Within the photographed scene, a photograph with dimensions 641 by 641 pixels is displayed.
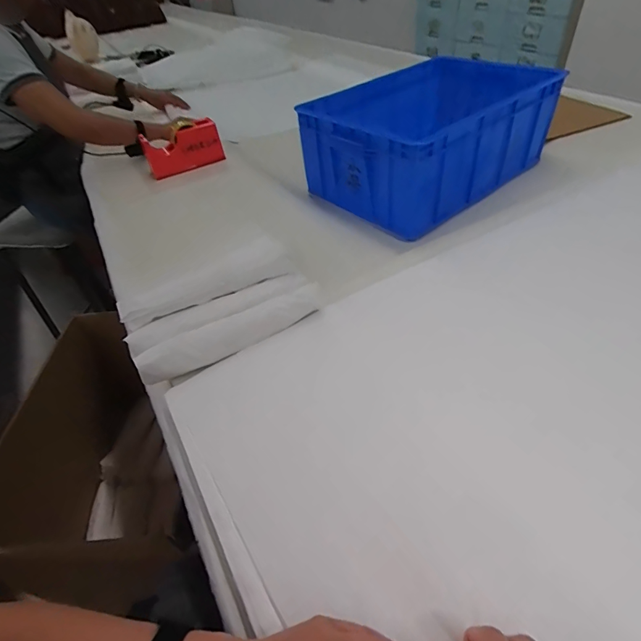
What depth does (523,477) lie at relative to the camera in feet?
1.893

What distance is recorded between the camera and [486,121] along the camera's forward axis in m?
0.779

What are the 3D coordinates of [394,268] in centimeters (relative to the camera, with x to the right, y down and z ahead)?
(13.0, -9.0, 69.7)

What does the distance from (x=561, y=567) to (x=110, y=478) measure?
1119 mm

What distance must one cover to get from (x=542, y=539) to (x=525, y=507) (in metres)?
0.040

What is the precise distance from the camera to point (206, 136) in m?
1.073

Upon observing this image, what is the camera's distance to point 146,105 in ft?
4.521

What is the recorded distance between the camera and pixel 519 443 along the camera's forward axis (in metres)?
0.617

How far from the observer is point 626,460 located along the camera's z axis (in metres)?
0.577

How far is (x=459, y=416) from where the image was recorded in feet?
2.068

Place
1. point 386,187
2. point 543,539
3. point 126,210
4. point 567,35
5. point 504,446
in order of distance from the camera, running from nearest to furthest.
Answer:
point 543,539 < point 504,446 < point 386,187 < point 126,210 < point 567,35

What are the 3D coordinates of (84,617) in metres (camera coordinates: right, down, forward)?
(-0.181, 0.228, 0.306)

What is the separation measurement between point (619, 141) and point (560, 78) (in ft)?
1.116

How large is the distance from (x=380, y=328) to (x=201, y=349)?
0.292m

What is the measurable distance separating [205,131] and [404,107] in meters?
0.534

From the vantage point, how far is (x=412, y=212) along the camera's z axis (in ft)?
2.705

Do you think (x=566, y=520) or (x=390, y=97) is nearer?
(x=566, y=520)

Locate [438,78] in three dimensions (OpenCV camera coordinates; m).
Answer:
(0.310, -0.633, 1.042)

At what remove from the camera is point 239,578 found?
0.383 meters

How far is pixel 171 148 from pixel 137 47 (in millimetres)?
1192

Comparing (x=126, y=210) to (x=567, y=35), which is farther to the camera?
(x=567, y=35)

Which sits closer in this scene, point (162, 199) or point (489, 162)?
point (489, 162)

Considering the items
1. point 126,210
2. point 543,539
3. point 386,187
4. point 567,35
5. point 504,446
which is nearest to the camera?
point 543,539
